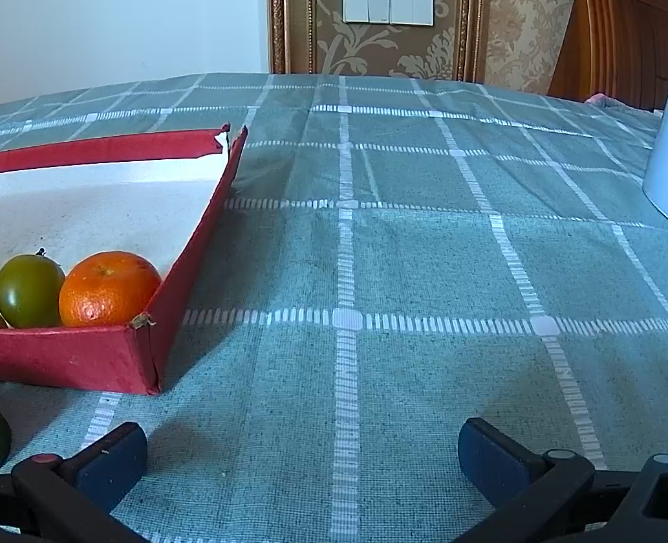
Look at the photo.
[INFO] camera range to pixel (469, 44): 865 mm
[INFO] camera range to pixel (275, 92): 518 mm
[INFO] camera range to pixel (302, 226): 268 mm
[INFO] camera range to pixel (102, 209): 280 mm
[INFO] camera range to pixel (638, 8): 841 mm
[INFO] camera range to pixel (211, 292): 218 mm
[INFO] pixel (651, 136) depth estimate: 511 mm
